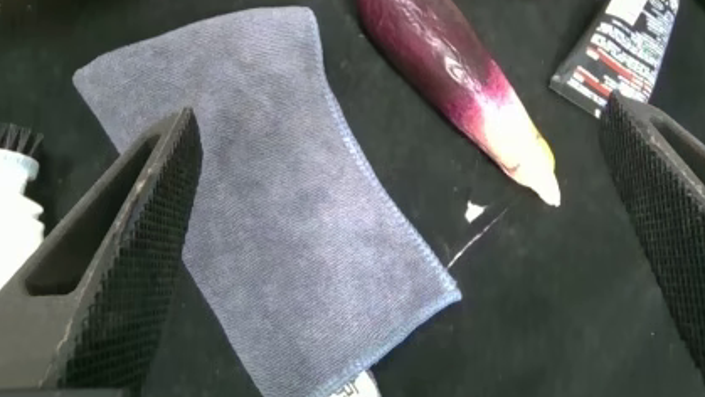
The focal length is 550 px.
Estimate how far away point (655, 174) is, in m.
0.101
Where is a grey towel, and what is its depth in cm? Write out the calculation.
Location: (320, 275)
Edge pixels: (182, 29), (379, 358)
Span in pixels = √((379 - 182)² + (358 - 29)²) = 383 px
Real span ≈ 16.6 cm
Depth = focal length × real span / span in pixels = 550 × 16.6 / 383 = 23.8 cm
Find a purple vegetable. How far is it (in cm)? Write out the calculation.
Location: (418, 27)
Edge pixels: (437, 109), (491, 61)
Span in pixels = √((491 - 437)² + (109 - 61)²) = 72 px
Real span ≈ 3.9 cm
Depth = focal length × real span / span in pixels = 550 × 3.9 / 72 = 29.8 cm
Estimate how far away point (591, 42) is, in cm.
35.2
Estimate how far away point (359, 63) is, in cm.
30.4
